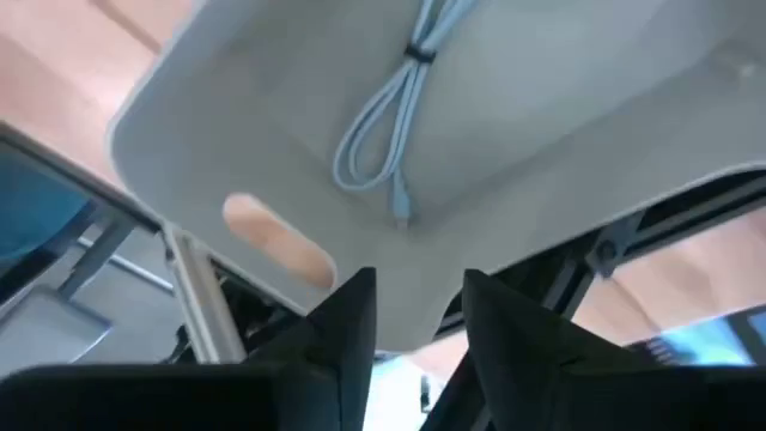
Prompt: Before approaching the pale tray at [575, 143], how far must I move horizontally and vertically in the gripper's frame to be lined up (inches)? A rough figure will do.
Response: right: 3 in, up: 1 in

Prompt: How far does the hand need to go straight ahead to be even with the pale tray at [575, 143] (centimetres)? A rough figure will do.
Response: ~8 cm

